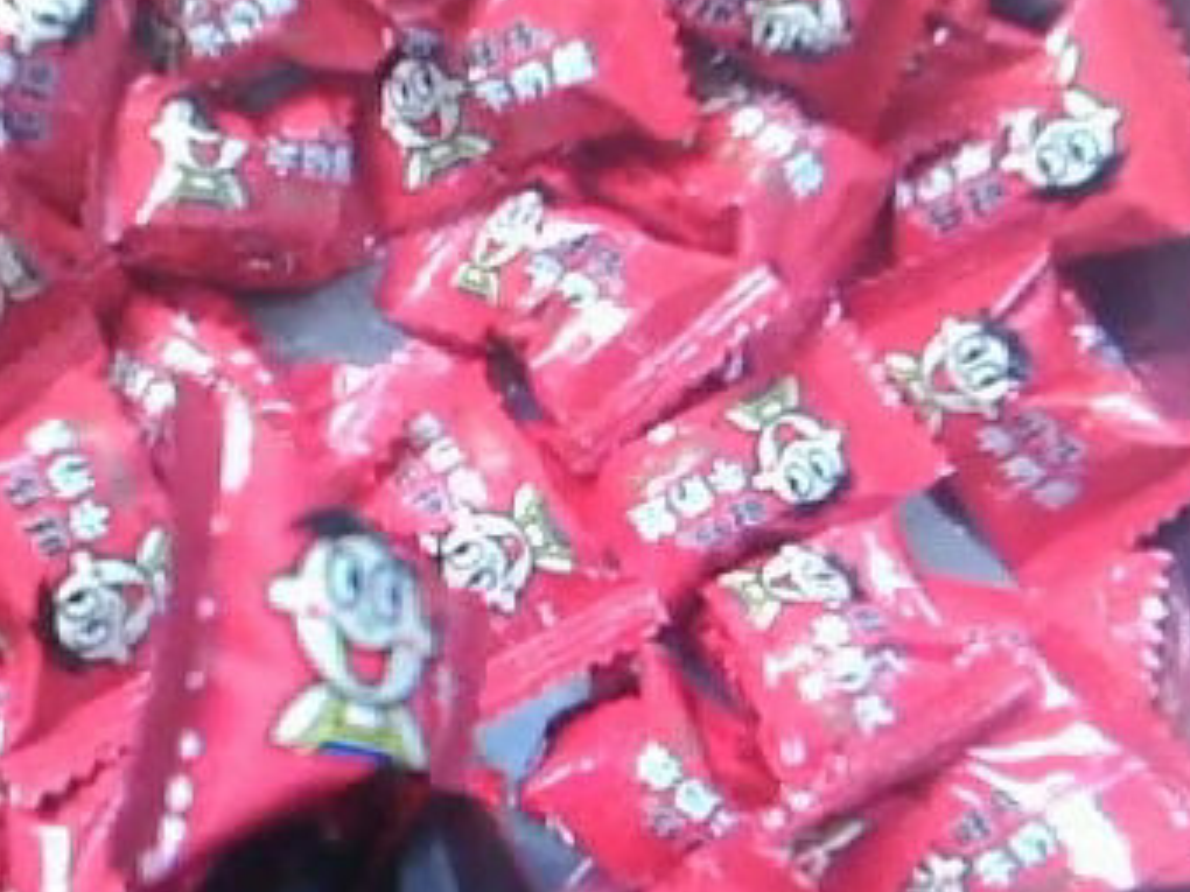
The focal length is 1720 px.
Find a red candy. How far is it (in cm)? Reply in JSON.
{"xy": [1069, 463], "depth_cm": 19.2}
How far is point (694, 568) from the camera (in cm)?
19.1
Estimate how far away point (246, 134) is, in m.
0.19
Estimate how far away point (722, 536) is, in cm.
19.1
